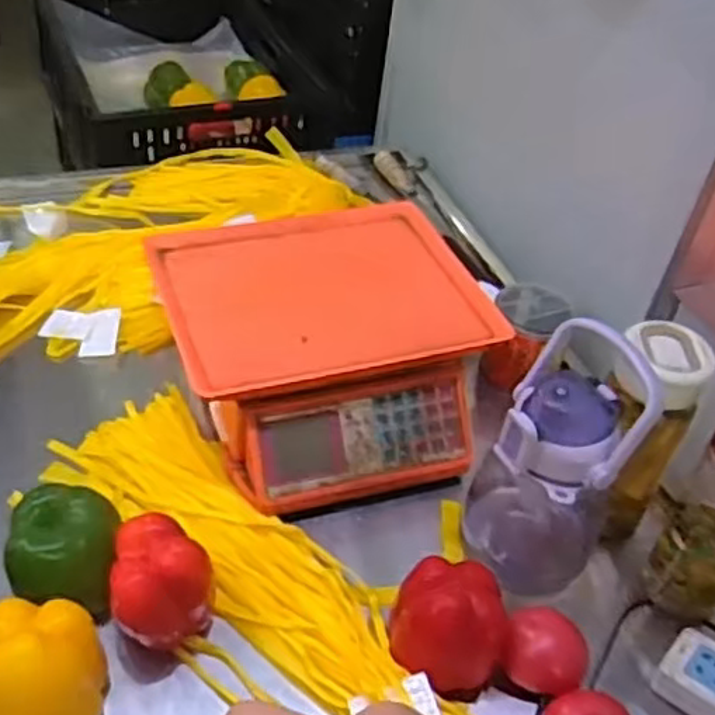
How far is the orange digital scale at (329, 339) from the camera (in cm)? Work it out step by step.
Opposite edges: (187, 385), (501, 313)
Physical size ≈ 31.7 cm
Apparent size = √((501 - 187)² + (385 - 313)²) = 322 px
Focal length ≈ 870 px
Distance = focal length · physical size / apparent size = 870 · 31.7 / 322 = 85.6 cm
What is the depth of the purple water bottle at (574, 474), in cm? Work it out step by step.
Opposite edges: (623, 335), (497, 583)
Physical size ≈ 22.6 cm
Apparent size = √((623 - 497)² + (583 - 335)²) = 278 px
Distance = focal length · physical size / apparent size = 870 · 22.6 / 278 = 70.7 cm
